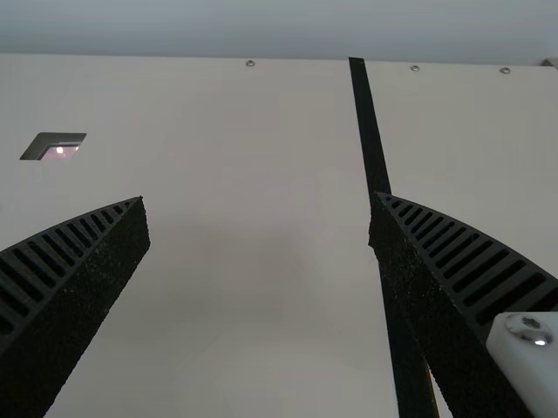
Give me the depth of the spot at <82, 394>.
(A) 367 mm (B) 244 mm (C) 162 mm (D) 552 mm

B

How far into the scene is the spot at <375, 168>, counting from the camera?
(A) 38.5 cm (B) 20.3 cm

A

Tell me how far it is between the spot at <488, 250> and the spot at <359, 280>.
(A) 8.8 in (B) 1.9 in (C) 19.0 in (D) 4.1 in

A

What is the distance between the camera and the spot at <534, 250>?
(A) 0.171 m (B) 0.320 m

B

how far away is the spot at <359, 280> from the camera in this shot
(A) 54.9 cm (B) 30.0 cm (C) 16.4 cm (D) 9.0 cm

B

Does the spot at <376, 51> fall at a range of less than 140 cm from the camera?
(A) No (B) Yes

B

